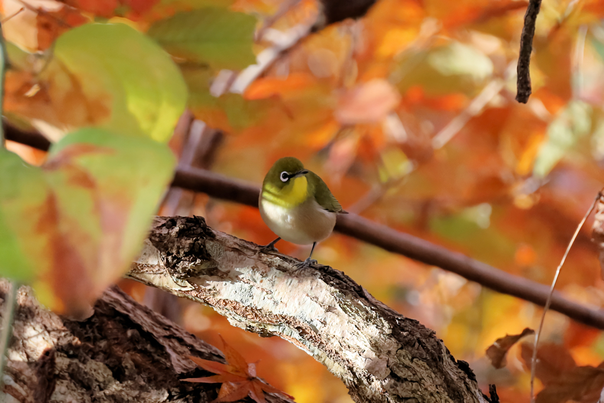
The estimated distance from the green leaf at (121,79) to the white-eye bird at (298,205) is 23.9 centimetres.
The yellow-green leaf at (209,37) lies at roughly 34.6 centimetres from the camera.
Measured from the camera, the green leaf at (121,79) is 23.8 centimetres away.
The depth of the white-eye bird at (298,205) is 45.9 centimetres.
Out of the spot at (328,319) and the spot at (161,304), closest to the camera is the spot at (328,319).
